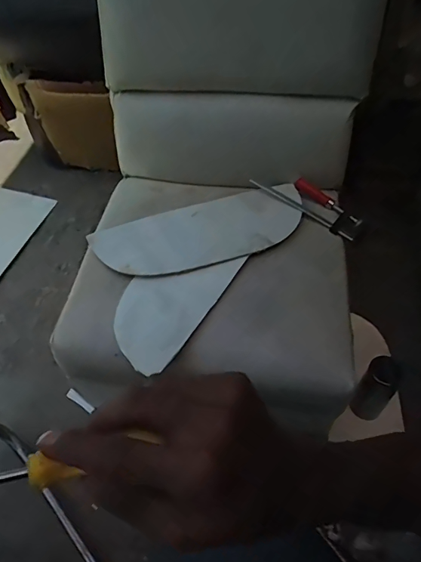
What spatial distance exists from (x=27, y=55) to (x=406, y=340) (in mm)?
1173

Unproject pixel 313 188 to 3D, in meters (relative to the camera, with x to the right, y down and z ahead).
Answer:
(0.211, -0.190, 0.874)

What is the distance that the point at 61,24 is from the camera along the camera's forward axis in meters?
1.035

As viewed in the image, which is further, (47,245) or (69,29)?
(47,245)

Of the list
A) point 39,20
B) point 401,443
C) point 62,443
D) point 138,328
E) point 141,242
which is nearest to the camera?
point 62,443

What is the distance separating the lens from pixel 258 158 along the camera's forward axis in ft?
3.174

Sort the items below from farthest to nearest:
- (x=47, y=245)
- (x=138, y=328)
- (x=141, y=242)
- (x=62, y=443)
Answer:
(x=47, y=245) > (x=141, y=242) > (x=138, y=328) > (x=62, y=443)

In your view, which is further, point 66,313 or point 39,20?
point 39,20

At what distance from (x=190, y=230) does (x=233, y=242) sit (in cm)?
8.6

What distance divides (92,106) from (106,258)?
0.546m

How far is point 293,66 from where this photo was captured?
3.151 ft

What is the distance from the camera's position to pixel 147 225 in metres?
0.803

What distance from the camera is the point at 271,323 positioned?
27.87 inches

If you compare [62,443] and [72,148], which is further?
[72,148]

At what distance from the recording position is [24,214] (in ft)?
4.110

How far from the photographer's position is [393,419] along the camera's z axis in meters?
0.871

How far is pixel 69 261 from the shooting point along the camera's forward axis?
3.808ft

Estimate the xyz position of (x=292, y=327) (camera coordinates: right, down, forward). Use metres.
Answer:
(0.135, 0.077, 0.705)

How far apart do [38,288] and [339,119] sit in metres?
0.829

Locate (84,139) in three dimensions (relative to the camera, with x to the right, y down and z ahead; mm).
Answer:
(-367, -410, 1237)

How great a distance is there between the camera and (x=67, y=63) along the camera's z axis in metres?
1.111

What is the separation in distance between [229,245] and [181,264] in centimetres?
10.7

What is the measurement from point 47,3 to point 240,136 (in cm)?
55.9
